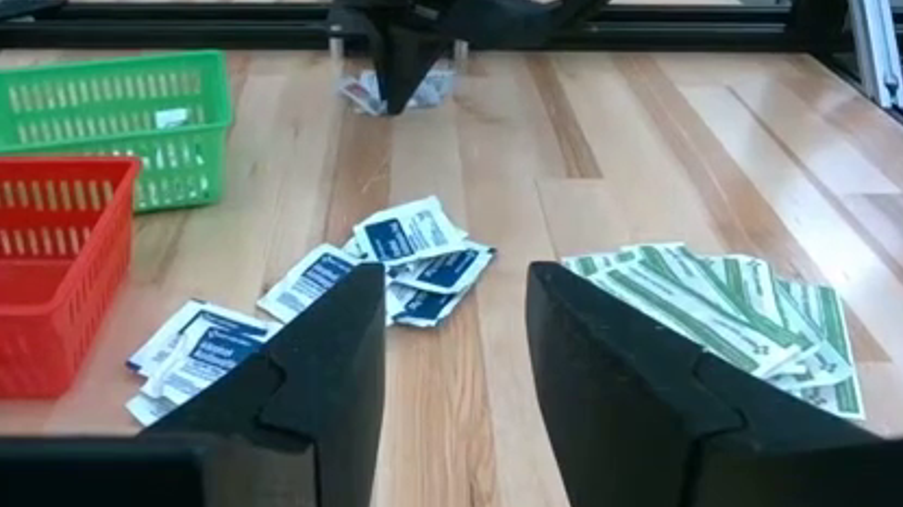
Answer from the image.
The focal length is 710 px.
How much distance separates the camera from the white packet seen at 407,233?
1: 20.8 centimetres 2: 37.3 centimetres
2
I'm curious how wide the white packet seen at 407,233 is.
1: 5.2 centimetres 2: 2.9 centimetres
1
Tell me the distance from the viewpoint to the green basket seen at 70,107.
1: 31.3 centimetres 2: 45.5 centimetres
2
